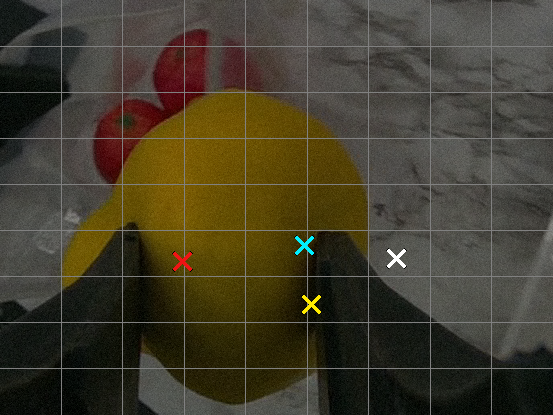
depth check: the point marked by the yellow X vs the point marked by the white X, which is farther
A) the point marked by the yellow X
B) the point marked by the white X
B

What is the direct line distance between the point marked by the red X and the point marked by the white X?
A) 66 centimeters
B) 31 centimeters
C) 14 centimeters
B

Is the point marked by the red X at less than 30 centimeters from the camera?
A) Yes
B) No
A

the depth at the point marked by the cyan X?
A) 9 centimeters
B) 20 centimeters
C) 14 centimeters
C

